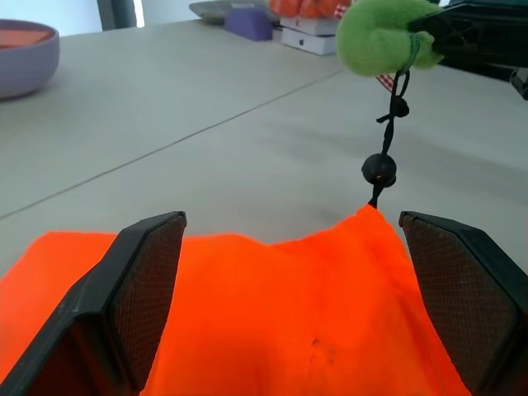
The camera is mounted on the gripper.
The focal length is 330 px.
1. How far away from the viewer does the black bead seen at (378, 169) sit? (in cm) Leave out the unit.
17
